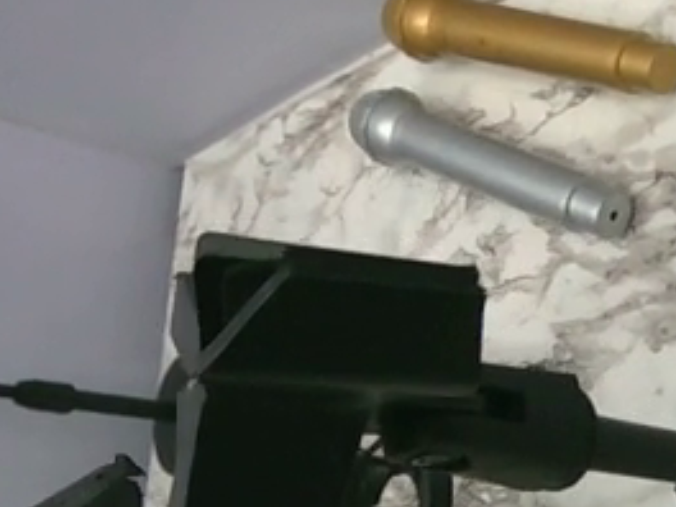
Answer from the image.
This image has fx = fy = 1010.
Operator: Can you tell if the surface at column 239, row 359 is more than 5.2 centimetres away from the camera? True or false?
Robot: True
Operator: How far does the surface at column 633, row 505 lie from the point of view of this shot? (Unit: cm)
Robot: 46.1 centimetres
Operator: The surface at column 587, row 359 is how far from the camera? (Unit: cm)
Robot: 50.6 centimetres
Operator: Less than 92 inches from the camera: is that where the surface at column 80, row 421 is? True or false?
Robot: True
